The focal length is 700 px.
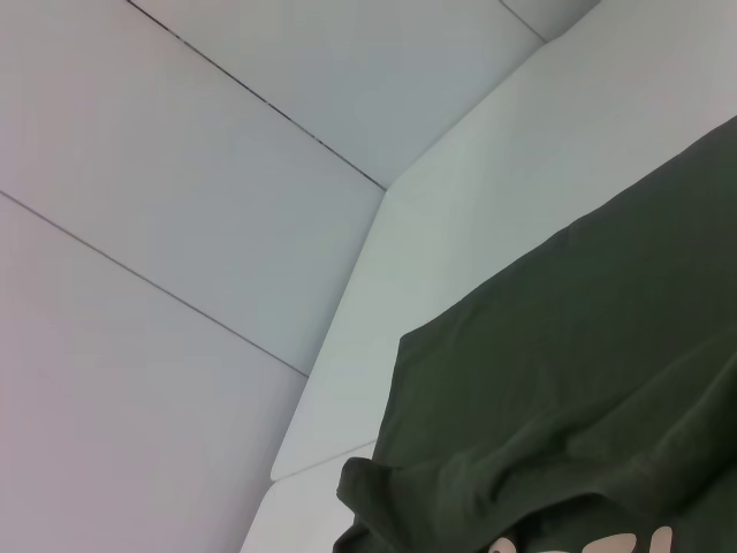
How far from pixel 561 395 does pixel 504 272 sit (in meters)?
0.210

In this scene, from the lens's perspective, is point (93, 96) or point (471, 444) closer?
point (471, 444)

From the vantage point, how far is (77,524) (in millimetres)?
838

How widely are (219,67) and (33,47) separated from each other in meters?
0.270

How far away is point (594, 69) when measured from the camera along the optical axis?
78.7 cm

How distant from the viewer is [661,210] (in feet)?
1.715

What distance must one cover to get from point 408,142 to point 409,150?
0.057 feet

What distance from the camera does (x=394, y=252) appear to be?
1.035 meters

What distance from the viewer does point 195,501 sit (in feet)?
3.009

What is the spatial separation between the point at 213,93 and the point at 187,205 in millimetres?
201

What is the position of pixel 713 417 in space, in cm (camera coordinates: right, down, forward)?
(17.8, 7.3, 37.0)

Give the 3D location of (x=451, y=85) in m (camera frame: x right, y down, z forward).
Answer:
(0.119, -0.298, 1.078)

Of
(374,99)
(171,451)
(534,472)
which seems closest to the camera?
(534,472)

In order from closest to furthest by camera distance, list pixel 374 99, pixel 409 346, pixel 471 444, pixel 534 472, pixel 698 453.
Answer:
pixel 698 453, pixel 534 472, pixel 471 444, pixel 409 346, pixel 374 99

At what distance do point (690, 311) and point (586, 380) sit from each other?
0.276ft

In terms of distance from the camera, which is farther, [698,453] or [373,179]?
[373,179]

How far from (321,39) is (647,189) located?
65.5 cm

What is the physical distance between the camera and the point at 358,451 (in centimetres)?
73.9

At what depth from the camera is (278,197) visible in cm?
114.7

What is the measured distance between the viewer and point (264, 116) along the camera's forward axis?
1169mm

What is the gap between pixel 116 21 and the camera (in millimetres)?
1071

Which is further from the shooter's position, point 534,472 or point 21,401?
point 21,401

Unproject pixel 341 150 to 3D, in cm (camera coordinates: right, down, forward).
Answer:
(-5.9, -22.6, 122.2)
